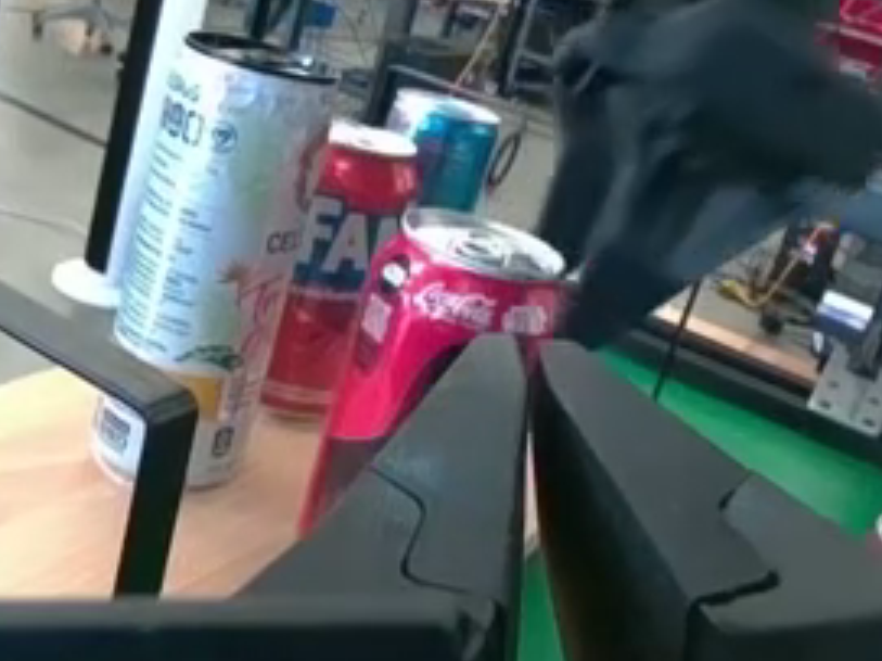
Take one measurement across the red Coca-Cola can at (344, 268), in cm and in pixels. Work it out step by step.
Actual size ≈ 12.6 cm
Edge pixels: (305, 419), (381, 132)
Apparent size = sqrt((381 - 305)^2 + (419 - 132)^2) = 297 px
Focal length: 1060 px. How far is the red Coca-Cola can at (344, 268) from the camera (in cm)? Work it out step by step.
Depth = focal length * actual size / apparent size = 1060 * 12.6 / 297 = 45.0 cm
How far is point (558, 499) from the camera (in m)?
0.086
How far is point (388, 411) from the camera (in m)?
0.332
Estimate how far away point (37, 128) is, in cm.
359.0
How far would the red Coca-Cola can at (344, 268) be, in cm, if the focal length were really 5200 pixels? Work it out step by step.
Depth = focal length * actual size / apparent size = 5200 * 12.6 / 297 = 220.6 cm
